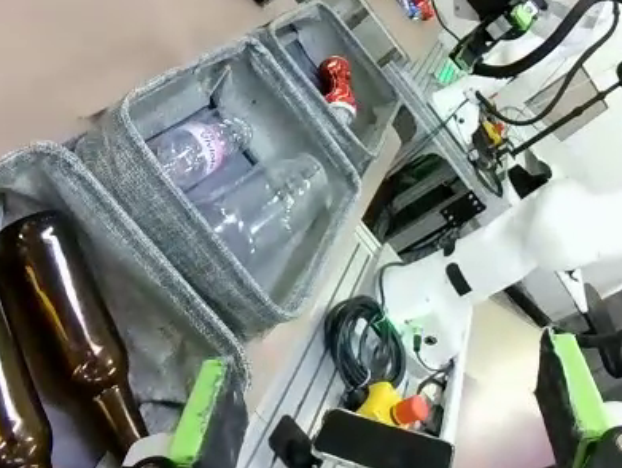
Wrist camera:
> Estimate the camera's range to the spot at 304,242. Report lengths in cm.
From where the picture was taken, the spot at 304,242 is about 61.8 centimeters away.
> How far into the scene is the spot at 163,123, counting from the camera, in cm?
The depth of the spot at 163,123 is 56.3 centimeters.
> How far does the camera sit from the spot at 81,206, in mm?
Looking through the camera, the spot at 81,206 is about 366 millimeters away.
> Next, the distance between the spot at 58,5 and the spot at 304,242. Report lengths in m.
A straight line from the spot at 58,5 to the spot at 304,242 would be 0.369 meters long.
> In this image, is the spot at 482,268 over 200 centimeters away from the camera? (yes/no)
No.
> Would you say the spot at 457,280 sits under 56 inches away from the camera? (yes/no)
Yes.
